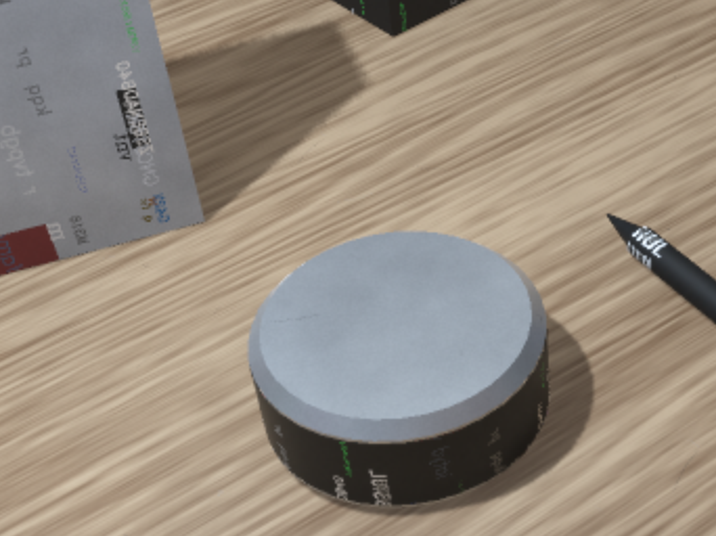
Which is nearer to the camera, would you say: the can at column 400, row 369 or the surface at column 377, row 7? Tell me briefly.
It looks like the can at column 400, row 369 is nearer.
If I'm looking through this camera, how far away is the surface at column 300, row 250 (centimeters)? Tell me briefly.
Approximately 48.0 cm.
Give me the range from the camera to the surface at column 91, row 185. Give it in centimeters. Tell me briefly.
Somewhere near 47.6 cm.
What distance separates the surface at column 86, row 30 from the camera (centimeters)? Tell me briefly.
The camera is 44.1 cm from the surface at column 86, row 30.
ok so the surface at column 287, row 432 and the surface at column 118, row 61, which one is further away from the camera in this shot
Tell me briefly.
That would be the surface at column 118, row 61.
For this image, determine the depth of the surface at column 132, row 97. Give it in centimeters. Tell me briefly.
The surface at column 132, row 97 sits about 46.0 cm away.
